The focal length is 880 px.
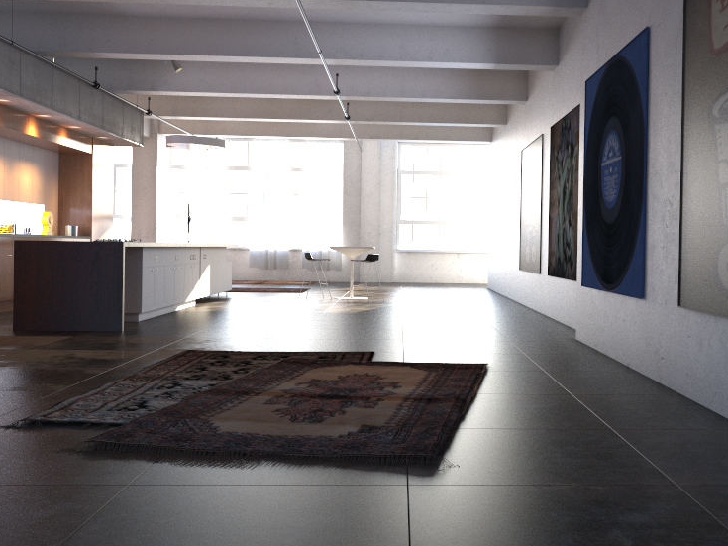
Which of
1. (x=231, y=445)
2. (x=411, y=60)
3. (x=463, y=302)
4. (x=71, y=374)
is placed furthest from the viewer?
(x=463, y=302)

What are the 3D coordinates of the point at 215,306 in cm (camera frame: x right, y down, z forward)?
(-224, 51, 1364)

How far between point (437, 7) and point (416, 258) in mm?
14571

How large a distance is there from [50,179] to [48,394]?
10.0m

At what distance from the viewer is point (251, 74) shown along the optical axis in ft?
48.7

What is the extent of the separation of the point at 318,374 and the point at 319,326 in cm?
411

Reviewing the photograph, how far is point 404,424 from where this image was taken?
4611mm

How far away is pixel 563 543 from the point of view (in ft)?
9.27

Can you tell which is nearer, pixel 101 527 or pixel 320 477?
pixel 101 527

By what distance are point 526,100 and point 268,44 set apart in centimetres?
488

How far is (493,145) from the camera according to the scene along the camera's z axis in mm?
20002

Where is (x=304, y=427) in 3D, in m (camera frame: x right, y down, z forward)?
(-0.30, 0.78, 4.52)

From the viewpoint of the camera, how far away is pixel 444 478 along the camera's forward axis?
144 inches

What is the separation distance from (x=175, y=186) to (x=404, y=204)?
6.02 metres

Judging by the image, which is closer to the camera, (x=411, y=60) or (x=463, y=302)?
(x=411, y=60)

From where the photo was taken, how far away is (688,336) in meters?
5.57

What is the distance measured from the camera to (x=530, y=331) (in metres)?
10.1

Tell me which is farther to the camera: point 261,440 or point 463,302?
point 463,302

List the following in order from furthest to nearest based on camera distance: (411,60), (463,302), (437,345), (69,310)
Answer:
(463,302), (411,60), (69,310), (437,345)

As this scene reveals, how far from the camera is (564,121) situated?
1124 cm

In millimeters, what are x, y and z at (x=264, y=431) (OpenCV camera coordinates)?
(-486, 787, 4448)

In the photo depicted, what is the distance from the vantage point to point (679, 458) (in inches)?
156

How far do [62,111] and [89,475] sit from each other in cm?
985
